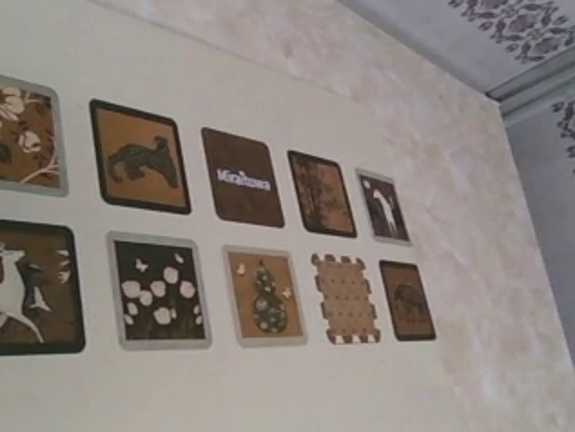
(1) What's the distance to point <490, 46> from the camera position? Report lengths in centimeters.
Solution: 78.3 cm
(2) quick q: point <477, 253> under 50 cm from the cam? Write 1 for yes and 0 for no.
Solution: 0
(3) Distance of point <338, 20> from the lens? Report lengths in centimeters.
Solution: 59.8 cm
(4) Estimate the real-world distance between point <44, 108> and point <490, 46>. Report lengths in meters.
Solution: 0.649 m
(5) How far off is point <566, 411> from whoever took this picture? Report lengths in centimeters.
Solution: 65.0 cm
